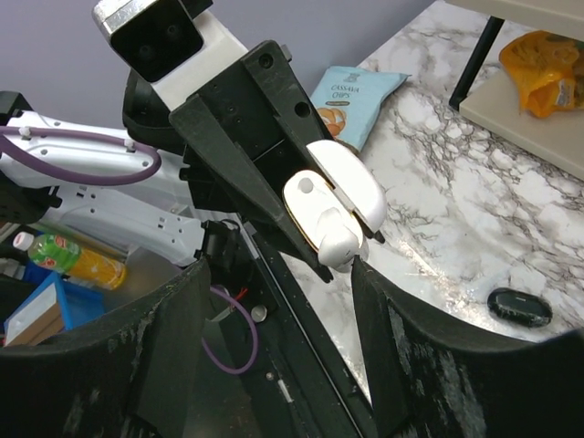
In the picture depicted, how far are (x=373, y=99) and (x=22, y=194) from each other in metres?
0.547

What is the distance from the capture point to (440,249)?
1.700ft

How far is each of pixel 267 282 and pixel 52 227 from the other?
0.451m

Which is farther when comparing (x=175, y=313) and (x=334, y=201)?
(x=334, y=201)

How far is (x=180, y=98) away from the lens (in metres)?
0.210

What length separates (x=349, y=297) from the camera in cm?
54.9

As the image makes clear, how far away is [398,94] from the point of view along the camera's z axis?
2.247ft

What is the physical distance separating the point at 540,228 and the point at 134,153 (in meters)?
0.501

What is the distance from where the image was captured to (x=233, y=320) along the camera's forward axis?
24.52 inches

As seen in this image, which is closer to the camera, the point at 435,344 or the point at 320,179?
the point at 435,344

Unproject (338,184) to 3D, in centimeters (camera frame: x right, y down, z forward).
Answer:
(1.9, -1.6, 15.9)

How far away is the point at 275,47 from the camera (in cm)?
19.1

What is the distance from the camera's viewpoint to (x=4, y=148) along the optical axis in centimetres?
32.1

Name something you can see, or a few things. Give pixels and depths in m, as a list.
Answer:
- earbud (339, 245): 0.142 m

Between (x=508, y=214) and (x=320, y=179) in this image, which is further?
(x=508, y=214)

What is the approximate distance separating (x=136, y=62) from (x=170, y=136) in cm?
10.0

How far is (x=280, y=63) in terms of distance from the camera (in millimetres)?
193

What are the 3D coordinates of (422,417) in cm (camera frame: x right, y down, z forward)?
(2.5, 3.8, 6.8)
